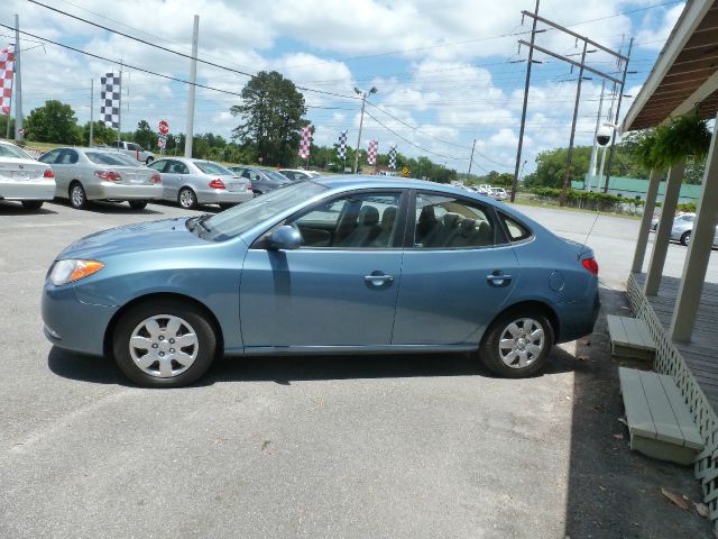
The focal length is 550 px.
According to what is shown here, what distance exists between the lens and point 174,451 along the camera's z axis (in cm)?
311

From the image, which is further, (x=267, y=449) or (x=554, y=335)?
(x=554, y=335)

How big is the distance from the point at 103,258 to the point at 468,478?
9.00 ft

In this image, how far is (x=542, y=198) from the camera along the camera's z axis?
2335 inches

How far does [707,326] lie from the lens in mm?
5844

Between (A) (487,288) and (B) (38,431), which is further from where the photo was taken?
(A) (487,288)

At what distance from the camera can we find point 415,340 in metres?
4.36

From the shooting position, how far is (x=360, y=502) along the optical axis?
2812mm

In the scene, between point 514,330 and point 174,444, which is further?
point 514,330

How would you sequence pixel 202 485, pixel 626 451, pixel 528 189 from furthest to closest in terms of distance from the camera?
pixel 528 189
pixel 626 451
pixel 202 485

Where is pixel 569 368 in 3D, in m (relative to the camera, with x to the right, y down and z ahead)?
(1.99, 0.94, 5.20)

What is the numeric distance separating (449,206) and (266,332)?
1.79 metres

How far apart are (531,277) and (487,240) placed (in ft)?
1.54

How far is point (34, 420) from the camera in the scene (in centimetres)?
329

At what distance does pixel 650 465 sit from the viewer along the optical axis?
3477mm

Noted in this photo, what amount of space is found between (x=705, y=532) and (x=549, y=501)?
0.78 meters

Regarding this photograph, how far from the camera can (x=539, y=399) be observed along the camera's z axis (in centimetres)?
439

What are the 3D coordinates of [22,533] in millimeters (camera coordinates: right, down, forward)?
(-1437, 1130, 2354)

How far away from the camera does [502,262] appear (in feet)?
14.7

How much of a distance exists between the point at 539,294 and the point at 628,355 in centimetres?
168

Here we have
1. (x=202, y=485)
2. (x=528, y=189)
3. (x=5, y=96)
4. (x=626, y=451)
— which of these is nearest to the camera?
(x=202, y=485)

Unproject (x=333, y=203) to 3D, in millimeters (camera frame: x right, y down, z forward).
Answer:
(-192, -500, 4195)

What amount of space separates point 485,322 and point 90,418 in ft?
9.68
